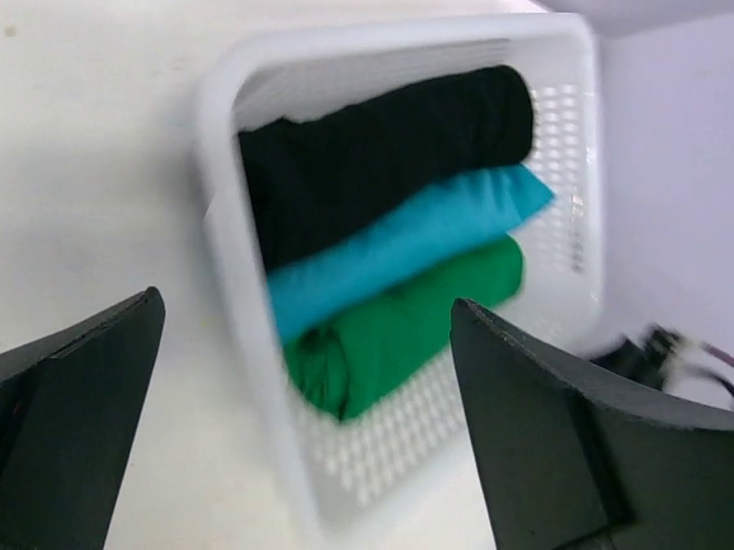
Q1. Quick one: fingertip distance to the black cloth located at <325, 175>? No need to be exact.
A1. 13 centimetres.

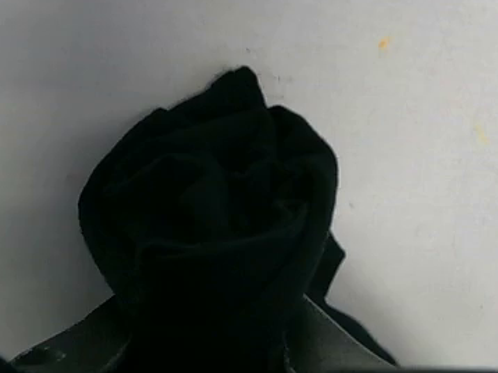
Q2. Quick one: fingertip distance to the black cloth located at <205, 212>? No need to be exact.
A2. 3 centimetres.

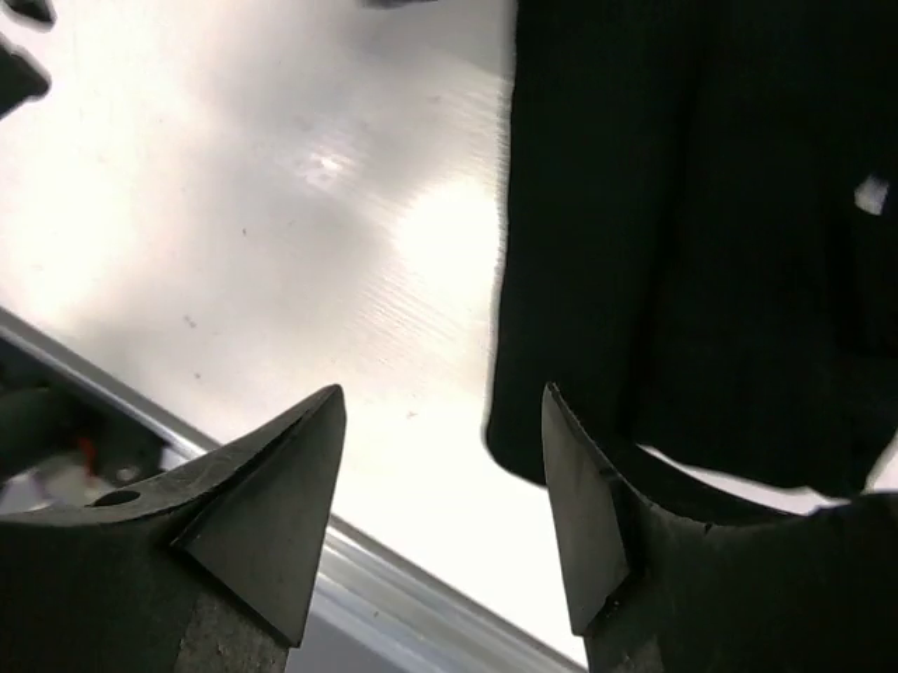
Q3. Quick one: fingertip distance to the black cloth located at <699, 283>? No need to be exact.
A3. 16 centimetres.

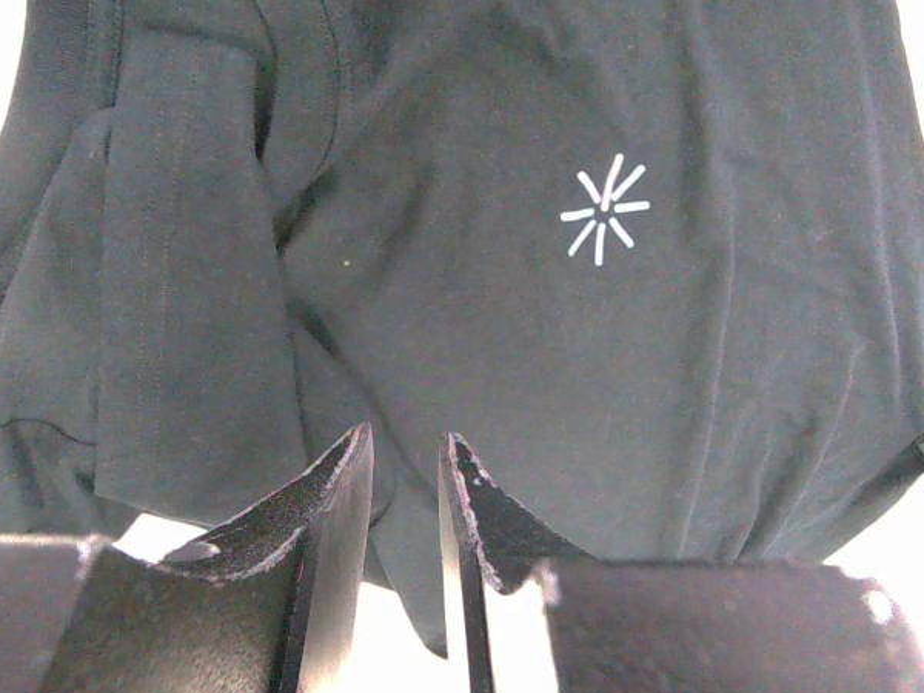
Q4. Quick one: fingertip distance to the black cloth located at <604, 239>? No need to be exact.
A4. 20 centimetres.

